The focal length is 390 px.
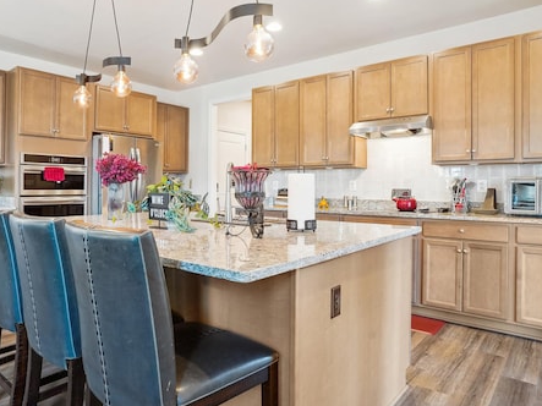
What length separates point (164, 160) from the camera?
5.98m

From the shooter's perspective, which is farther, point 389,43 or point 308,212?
point 389,43

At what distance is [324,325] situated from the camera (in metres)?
1.57

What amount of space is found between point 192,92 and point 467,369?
5300 millimetres

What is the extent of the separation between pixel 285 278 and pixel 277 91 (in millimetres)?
3985

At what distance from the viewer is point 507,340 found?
3.25 metres

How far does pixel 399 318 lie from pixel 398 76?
2698 millimetres

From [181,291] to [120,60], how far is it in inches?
67.3

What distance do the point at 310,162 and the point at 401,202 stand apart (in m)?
1.17

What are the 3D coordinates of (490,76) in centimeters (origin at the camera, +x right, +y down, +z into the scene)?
(192, -113, 357)

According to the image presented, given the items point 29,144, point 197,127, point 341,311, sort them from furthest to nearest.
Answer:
point 197,127 > point 29,144 > point 341,311

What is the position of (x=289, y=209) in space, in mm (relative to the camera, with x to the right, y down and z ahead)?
(92, 34, 2106)

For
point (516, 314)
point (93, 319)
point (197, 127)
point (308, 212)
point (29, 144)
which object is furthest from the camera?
point (197, 127)

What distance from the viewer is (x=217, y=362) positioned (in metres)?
1.24

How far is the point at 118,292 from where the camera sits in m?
1.01

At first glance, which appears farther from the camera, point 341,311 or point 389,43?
point 389,43

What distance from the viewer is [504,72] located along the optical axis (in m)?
3.51

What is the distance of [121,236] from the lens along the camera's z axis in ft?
3.17

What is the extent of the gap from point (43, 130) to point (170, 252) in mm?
3783

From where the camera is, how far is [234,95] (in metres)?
5.76

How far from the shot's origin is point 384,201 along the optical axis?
15.0 feet

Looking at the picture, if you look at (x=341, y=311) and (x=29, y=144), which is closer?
(x=341, y=311)

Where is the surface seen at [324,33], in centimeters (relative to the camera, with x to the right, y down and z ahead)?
(55, -178, 408)
